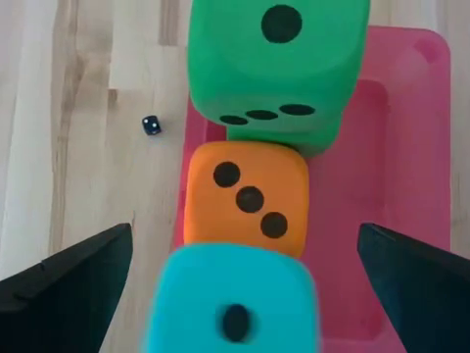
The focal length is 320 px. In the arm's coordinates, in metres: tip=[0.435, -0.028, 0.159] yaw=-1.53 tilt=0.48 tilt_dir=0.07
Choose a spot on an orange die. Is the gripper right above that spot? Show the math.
Orange die: at (245, 200)
Going straight down, the gripper lands at: (237, 229)
Offset right in the image: about 0.005 m
Offset up in the image: about 0.019 m
Image right, in the arm's axes = (cos(yaw), sin(yaw)) = (cos(-1.53), sin(-1.53)) = (0.041, -0.999)
Image up, in the arm's axes = (-sin(yaw), cos(yaw)) = (0.999, 0.041)
Move = offset right * image right + offset up * image up = 0.005 * (0.041, -0.999) + 0.019 * (0.999, 0.041) = (0.019, -0.004) m
Goal = tip + move = (0.435, -0.028) + (0.019, -0.004) = (0.454, -0.032) m
Length of the move = sqrt(0.019^2 + (-0.004)^2) = 0.019 m
Lined up (within 0.02 m)? 0.019 < 0.02, so yes
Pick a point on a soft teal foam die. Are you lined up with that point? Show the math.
Soft teal foam die: at (230, 298)
Going straight down, the gripper lands at: (237, 229)
Offset right in the image: about -0.006 m
Offset up in the image: about -0.030 m
Image right, in the arm's axes = (cos(yaw), sin(yaw)) = (cos(-1.53), sin(-1.53)) = (0.041, -0.999)
Image up, in the arm's axes = (-sin(yaw), cos(yaw)) = (0.999, 0.041)
Move = offset right * image right + offset up * image up = -0.006 * (0.041, -0.999) + (-0.030) * (0.999, 0.041) = (-0.030, 0.005) m
Goal = tip + move = (0.435, -0.028) + (-0.030, 0.005) = (0.405, -0.023) m
Length of the move = sqrt((-0.030)^2 + 0.005^2) = 0.030 m
Lined up (within 0.02 m)? 0.030 >= 0.02, so no
